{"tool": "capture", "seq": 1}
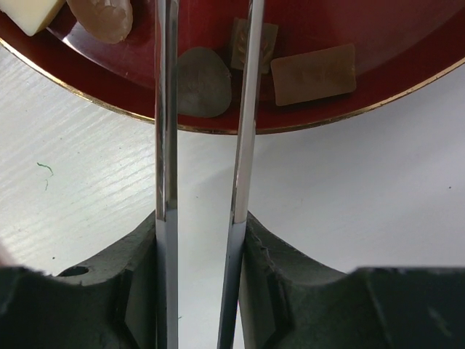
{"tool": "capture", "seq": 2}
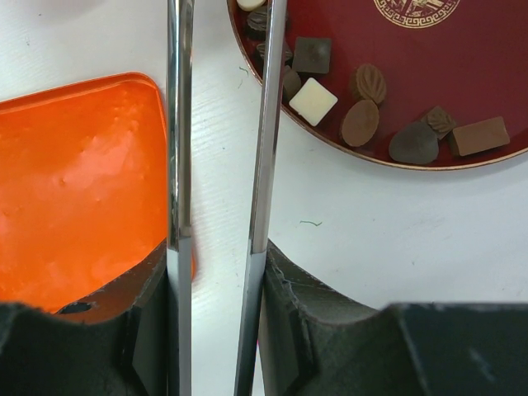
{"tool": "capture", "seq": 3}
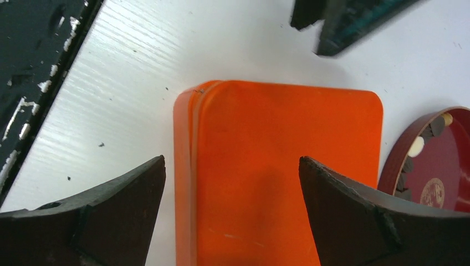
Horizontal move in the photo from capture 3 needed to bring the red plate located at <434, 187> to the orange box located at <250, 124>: left.
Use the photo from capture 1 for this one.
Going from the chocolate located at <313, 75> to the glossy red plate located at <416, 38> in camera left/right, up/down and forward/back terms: 0.050 m to the right, 0.020 m up and 0.005 m forward.
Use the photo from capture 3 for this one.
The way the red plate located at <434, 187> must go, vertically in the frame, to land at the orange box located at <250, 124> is up.
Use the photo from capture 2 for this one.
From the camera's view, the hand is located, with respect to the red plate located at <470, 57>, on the left.
